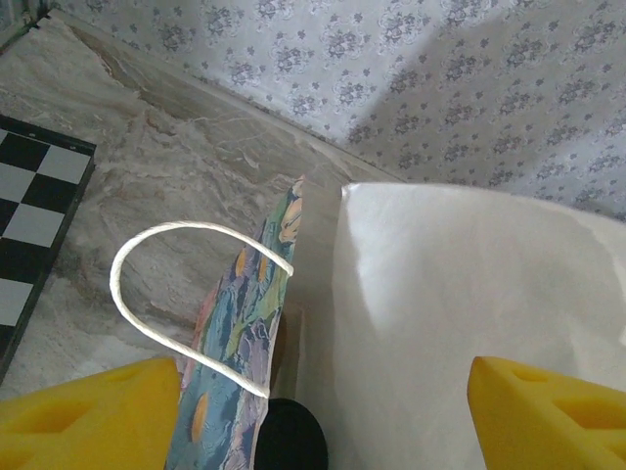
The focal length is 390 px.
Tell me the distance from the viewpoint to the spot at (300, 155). 0.662 m
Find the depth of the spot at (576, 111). 0.619 m
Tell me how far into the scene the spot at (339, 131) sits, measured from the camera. 0.710 m
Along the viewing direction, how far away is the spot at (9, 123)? 0.410 m
